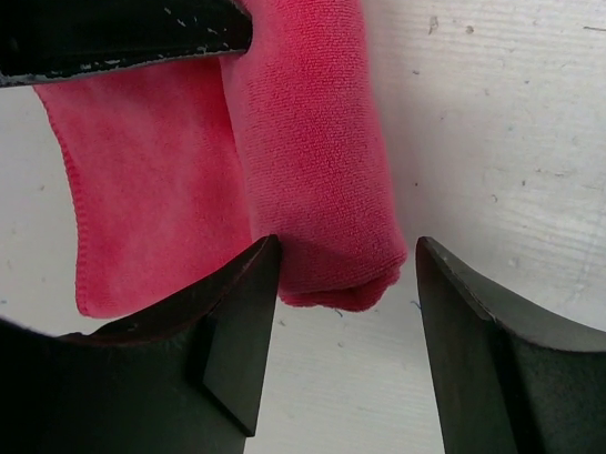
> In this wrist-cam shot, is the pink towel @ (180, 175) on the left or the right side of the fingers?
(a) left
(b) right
a
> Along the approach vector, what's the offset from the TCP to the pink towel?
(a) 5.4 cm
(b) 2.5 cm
a
